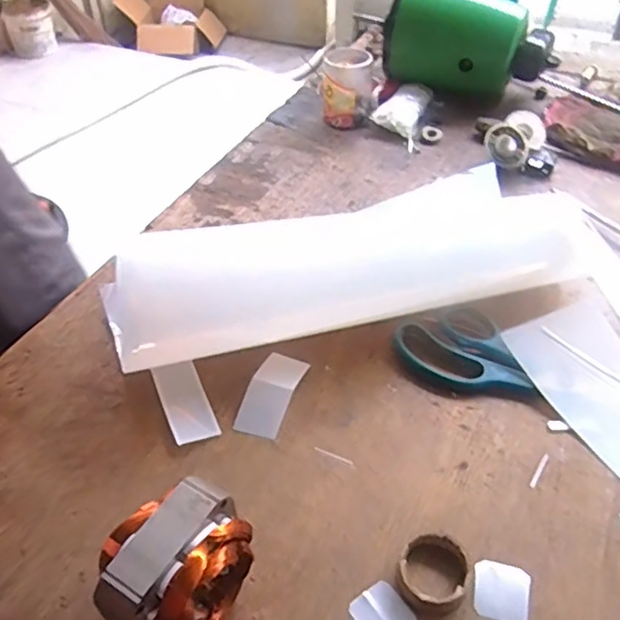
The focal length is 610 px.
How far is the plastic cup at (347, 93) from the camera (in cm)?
75.1
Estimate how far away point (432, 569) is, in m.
0.351
